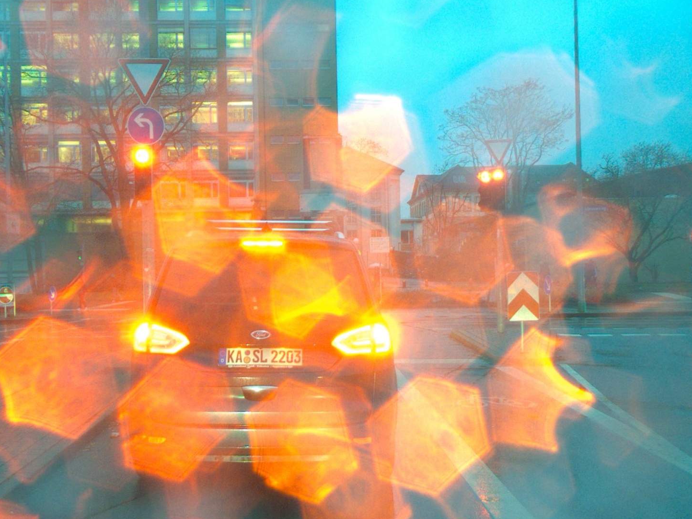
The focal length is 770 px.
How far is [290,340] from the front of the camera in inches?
186

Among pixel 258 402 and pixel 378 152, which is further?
pixel 378 152

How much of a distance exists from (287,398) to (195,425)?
569mm

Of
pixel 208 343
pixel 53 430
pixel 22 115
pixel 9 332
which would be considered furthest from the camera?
pixel 9 332

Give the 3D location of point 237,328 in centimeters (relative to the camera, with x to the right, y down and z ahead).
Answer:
(-66, 40, 470)

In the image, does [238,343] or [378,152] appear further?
[378,152]

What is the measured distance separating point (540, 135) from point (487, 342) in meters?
4.89

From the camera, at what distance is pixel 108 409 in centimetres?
755

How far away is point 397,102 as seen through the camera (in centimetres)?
1589

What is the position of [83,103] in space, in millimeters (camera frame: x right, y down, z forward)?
(-4156, -2355, 12142)

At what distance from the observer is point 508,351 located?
41.2 ft

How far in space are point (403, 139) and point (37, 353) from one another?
731 inches

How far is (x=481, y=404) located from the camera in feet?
40.9

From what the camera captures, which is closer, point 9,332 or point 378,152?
point 378,152

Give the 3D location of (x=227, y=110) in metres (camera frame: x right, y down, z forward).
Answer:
(-1.94, -2.32, 12.65)

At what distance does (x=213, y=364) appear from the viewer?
4.64 m

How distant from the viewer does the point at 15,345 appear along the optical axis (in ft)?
92.0

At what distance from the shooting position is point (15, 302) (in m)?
28.1

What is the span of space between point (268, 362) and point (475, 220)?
8.49m

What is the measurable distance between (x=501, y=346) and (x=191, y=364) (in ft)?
28.5

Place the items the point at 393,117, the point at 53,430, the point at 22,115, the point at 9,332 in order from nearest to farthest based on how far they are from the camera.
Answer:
the point at 53,430
the point at 22,115
the point at 393,117
the point at 9,332

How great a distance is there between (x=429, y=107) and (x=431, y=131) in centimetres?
46

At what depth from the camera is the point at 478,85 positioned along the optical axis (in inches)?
612
